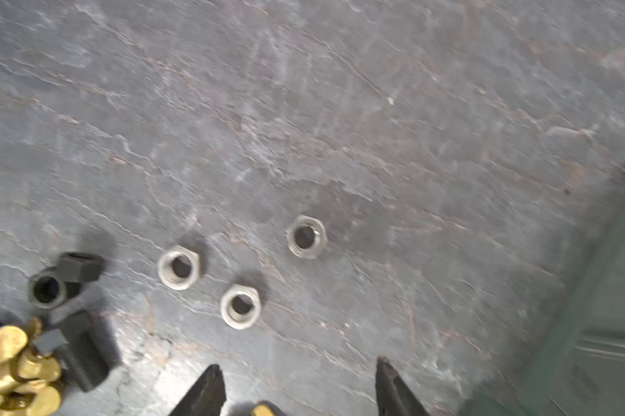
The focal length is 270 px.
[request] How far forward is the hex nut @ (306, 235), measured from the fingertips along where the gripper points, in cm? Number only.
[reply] 9.6
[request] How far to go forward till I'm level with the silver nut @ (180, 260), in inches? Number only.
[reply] 3.3
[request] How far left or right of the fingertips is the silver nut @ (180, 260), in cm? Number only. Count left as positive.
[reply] 7.6
